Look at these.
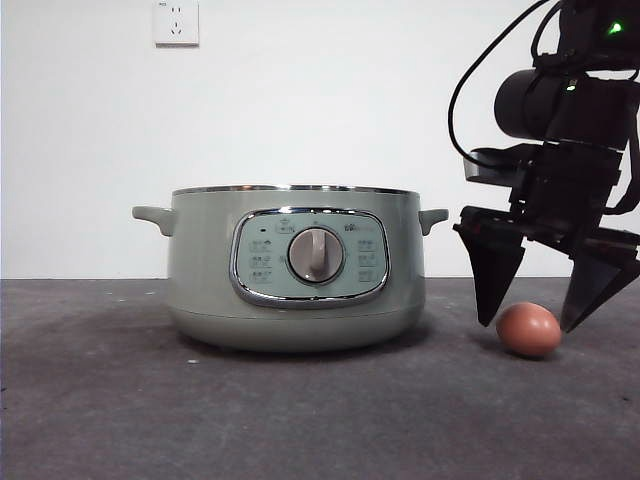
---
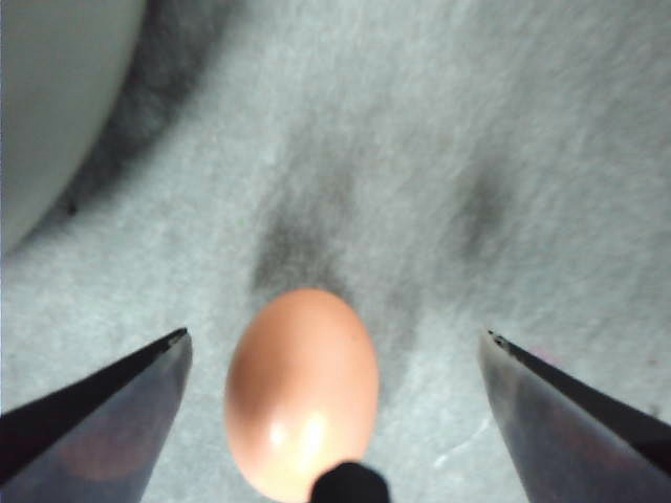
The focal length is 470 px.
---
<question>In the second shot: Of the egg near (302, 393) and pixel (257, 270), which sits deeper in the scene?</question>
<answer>The farther one is pixel (257, 270).</answer>
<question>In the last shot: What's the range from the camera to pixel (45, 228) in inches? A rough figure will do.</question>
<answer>The camera is 6 inches from pixel (45, 228).</answer>
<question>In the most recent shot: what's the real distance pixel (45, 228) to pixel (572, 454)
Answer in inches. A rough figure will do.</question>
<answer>Roughly 7 inches in a straight line.</answer>
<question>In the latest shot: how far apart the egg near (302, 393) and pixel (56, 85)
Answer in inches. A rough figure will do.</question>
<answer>The distance is about 4 inches.</answer>
